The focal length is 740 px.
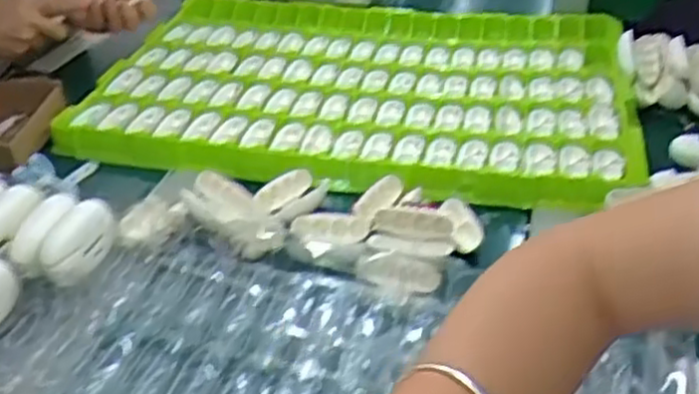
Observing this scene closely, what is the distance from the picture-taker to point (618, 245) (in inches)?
12.92

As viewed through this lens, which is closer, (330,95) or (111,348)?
(111,348)

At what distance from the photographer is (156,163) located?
0.742m

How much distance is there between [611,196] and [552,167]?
0.077 meters

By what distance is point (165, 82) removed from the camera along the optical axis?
2.900ft

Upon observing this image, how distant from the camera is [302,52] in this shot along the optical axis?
0.961m

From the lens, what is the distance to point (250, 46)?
953mm

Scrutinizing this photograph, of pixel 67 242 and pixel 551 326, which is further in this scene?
pixel 67 242

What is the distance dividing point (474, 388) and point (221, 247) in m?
0.365

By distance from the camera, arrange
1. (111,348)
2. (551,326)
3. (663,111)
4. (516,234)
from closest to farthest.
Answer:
(551,326), (111,348), (516,234), (663,111)

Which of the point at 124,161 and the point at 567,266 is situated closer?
the point at 567,266

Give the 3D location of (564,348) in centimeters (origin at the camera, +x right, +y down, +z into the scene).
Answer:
(9.5, 6.7, 32.6)

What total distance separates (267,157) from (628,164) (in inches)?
13.55

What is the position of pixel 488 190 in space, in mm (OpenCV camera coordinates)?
(129, -6, 685)

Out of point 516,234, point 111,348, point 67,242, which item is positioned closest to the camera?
point 111,348

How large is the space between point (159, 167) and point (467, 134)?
0.315m

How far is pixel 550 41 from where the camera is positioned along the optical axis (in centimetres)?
97.2

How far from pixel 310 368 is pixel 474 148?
12.78 inches

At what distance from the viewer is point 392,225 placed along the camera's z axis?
0.615 metres

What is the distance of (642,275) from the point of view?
12.59 inches

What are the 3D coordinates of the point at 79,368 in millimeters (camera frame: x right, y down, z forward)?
(-182, 116, 494)

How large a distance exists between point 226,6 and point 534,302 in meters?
0.846

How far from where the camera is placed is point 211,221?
639 mm
